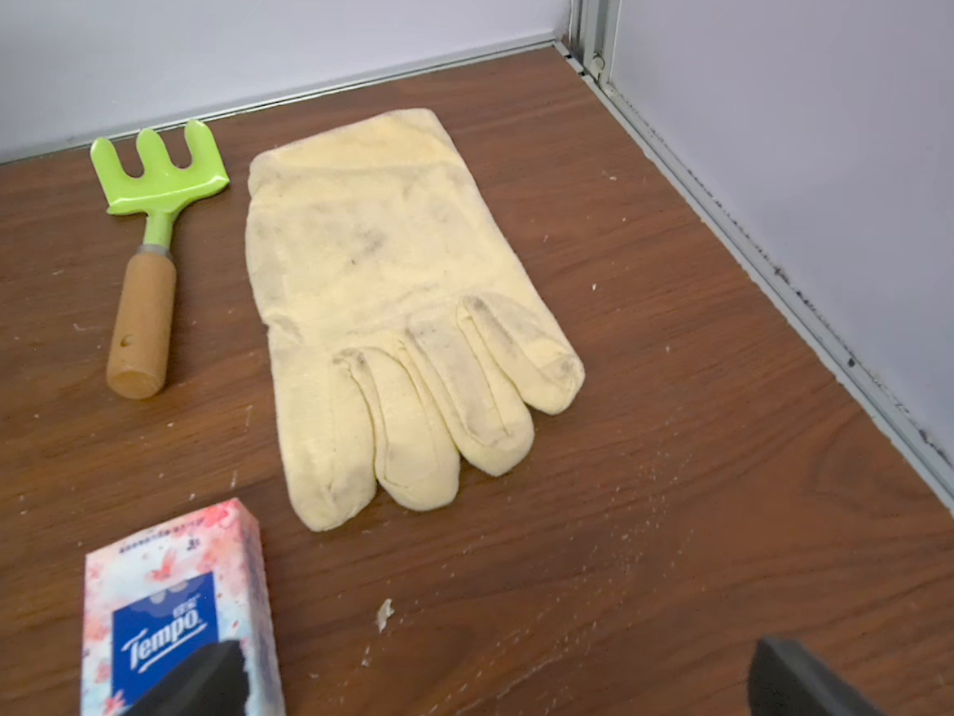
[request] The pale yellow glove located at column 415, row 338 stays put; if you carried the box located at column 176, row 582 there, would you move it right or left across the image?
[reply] Right
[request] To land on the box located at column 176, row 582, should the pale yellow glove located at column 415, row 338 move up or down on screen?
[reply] Down
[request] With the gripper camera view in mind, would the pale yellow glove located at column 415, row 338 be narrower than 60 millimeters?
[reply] No
